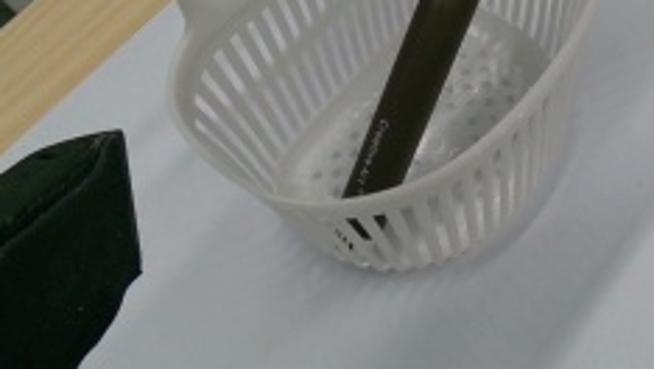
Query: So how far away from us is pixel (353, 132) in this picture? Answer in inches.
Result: 9.9in.
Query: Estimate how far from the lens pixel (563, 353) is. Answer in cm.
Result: 20.5cm.
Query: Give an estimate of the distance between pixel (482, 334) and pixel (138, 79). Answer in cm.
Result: 20.0cm.
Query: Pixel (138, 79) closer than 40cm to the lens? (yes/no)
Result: Yes.
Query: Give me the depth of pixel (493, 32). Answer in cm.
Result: 25.2cm.
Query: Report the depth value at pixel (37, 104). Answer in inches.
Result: 13.4in.
